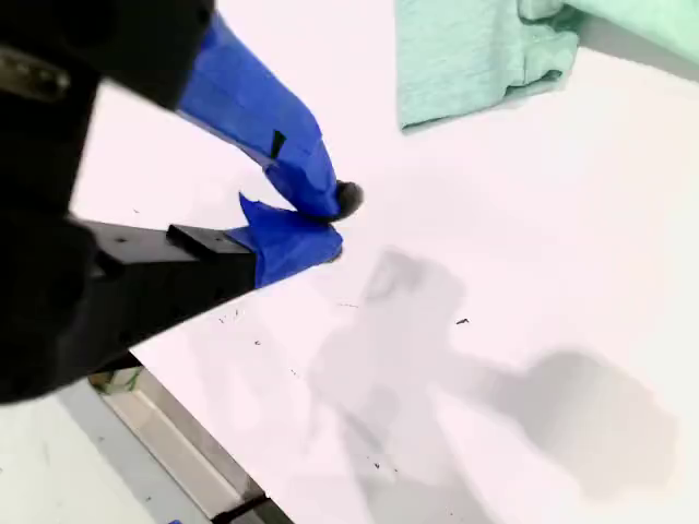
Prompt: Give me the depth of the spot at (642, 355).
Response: 143 mm

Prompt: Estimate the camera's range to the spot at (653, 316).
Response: 141 mm

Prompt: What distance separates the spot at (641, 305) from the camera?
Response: 143 mm

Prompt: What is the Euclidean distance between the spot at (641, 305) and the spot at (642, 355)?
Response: 16 mm

